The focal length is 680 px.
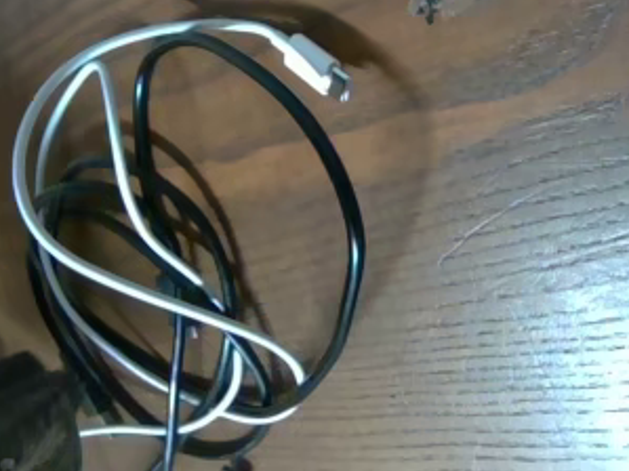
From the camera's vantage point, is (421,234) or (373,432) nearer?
(421,234)

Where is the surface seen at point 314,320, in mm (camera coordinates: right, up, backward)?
(1, -28, -230)

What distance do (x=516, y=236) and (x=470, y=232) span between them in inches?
0.51

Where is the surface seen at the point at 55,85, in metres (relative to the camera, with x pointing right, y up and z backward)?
(-0.092, 0.054, -0.249)

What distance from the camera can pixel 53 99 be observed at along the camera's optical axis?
26.3 centimetres

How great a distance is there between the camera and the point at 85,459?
1.168 ft

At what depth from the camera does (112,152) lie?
24.3 cm

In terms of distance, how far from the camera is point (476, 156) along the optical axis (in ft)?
0.574

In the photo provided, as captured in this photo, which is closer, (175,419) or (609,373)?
(609,373)

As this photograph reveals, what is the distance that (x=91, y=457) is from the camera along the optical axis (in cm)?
35.1

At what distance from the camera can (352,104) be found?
190 mm

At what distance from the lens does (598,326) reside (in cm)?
17.3

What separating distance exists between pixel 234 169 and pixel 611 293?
12.1 cm

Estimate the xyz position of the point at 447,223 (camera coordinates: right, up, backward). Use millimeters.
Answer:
(37, 3, -187)

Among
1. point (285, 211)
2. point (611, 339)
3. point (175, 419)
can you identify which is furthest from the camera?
point (175, 419)

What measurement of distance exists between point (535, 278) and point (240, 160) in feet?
0.328

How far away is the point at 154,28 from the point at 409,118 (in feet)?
0.289

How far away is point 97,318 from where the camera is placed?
29.8 cm

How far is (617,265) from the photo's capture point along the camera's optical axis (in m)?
0.164

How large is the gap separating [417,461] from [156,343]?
11.8cm

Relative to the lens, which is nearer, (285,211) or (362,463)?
(285,211)

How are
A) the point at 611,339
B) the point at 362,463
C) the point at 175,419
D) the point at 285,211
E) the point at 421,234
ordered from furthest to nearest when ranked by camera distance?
1. the point at 175,419
2. the point at 362,463
3. the point at 285,211
4. the point at 421,234
5. the point at 611,339

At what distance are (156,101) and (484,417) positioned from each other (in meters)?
0.148
